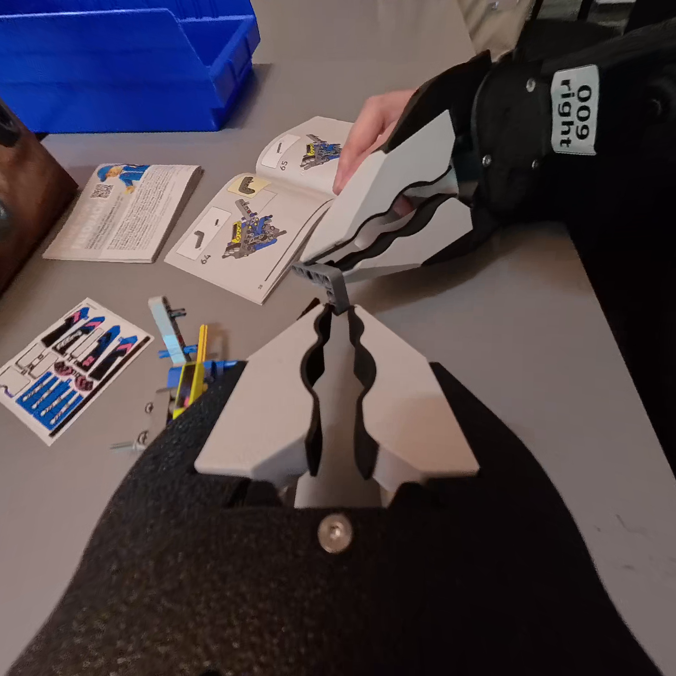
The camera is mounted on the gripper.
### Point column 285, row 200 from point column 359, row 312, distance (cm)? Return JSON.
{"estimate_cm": 18.2}

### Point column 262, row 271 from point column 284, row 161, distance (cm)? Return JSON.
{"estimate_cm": 13.6}

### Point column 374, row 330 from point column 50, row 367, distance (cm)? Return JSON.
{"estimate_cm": 23.1}

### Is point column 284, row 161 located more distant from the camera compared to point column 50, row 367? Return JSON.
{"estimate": true}

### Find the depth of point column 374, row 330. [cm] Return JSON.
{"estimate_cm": 11.2}

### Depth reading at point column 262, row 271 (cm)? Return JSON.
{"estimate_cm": 22.4}

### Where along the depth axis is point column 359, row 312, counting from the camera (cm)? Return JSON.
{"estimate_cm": 12.4}

